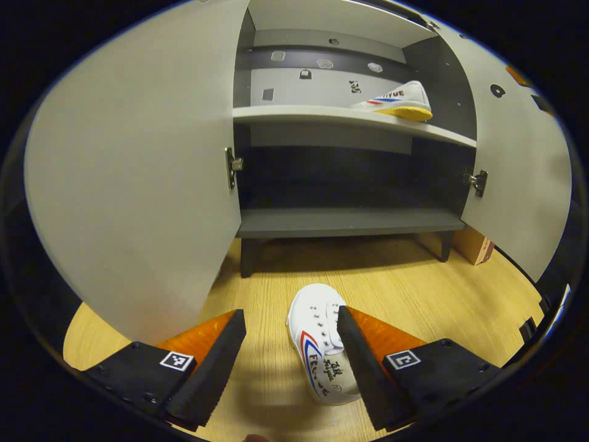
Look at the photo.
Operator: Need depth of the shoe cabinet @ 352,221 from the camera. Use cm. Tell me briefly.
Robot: 32.5 centimeters, roughly.
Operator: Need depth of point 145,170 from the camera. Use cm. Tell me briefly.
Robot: 8.7 centimeters, roughly.
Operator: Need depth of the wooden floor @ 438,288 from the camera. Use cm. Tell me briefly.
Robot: 29.5 centimeters, roughly.
